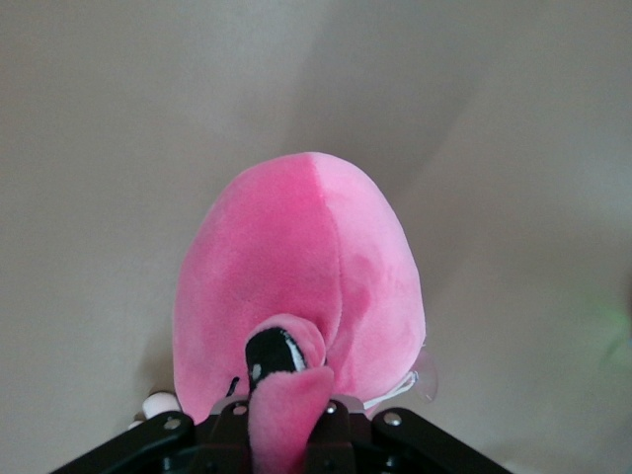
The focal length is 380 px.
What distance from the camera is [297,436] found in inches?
3.94

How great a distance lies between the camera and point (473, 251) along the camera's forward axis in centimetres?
46.1

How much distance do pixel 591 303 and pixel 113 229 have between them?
60.4 cm

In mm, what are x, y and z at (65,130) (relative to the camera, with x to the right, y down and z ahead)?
(-242, -103, 363)

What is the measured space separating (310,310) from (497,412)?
555mm

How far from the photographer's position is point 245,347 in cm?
12.6

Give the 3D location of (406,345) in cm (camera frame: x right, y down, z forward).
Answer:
(4.2, 5.1, 18.3)

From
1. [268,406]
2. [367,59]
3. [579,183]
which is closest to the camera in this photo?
[268,406]

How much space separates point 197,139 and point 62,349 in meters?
0.305

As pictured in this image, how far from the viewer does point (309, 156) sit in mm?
191

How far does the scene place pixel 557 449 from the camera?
619 mm

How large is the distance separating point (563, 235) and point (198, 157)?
0.436m

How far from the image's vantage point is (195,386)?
15.9cm

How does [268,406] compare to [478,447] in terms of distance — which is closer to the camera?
[268,406]

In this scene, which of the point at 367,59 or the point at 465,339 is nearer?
the point at 367,59

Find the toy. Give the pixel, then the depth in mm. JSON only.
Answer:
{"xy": [307, 276], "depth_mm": 152}

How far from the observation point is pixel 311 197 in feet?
0.564

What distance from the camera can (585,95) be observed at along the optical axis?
1.319ft
